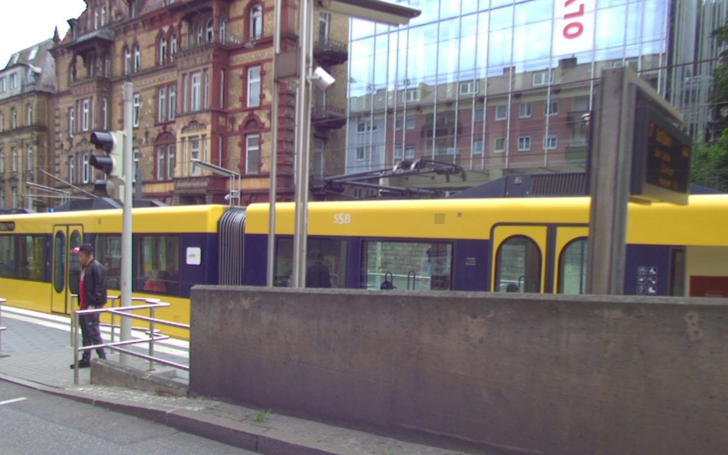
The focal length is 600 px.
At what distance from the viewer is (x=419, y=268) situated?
10849 millimetres

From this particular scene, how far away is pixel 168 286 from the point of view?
35.7ft

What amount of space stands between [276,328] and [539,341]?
2269 mm

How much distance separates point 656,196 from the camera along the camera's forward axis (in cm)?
653

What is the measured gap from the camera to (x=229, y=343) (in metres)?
10.0

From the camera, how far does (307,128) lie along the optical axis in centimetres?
573

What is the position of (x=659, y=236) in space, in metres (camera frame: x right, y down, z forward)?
(2.98, 0.09, 6.43)

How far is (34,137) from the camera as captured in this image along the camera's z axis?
48.2 meters

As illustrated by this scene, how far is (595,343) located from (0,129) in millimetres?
61117

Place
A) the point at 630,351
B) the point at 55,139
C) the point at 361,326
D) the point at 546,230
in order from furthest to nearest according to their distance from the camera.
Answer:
the point at 55,139 > the point at 546,230 > the point at 361,326 > the point at 630,351

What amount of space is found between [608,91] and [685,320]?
1437 millimetres

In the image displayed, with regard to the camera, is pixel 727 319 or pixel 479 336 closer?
pixel 727 319

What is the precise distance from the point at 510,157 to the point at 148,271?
18.3 metres

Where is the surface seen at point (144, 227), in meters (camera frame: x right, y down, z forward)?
(-4.44, -0.01, 11.62)

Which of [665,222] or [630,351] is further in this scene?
[665,222]

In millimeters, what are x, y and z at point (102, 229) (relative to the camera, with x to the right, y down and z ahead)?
(-5699, 34, 12485)

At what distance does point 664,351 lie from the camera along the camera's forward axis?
3466 mm

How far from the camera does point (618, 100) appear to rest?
12.6 ft

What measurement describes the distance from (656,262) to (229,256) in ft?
22.2

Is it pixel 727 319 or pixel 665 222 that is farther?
pixel 665 222

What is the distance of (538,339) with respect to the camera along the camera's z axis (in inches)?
151

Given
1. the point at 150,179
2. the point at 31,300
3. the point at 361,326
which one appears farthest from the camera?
the point at 150,179

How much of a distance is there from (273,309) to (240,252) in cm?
504
